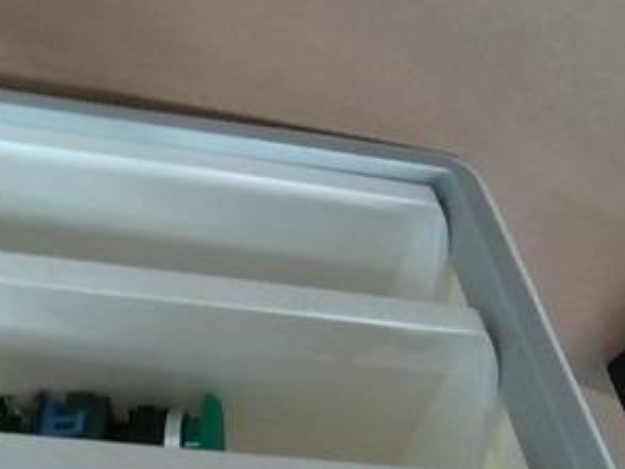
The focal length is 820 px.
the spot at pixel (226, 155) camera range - 31 cm
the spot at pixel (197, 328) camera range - 26 cm
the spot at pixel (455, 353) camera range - 27 cm
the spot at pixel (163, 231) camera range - 32 cm
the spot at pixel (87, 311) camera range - 25 cm
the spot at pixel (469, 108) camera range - 32 cm
